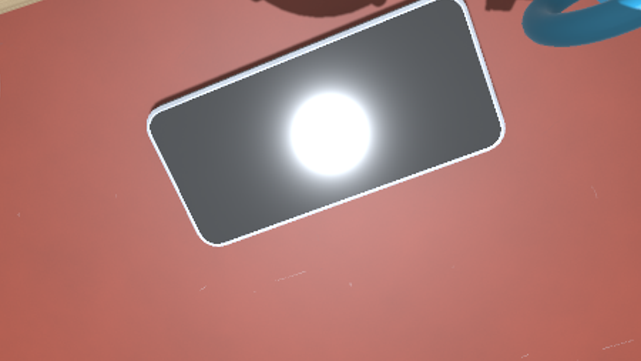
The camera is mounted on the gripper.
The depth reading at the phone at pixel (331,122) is 259 mm.
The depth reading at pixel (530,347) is 301 mm.
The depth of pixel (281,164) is 266 mm.
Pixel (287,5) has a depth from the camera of 252 mm.
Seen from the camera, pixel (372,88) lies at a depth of 253 mm.
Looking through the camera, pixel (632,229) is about 279 mm away.
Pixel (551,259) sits 285 mm from the camera.
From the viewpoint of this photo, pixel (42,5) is 255 mm away.
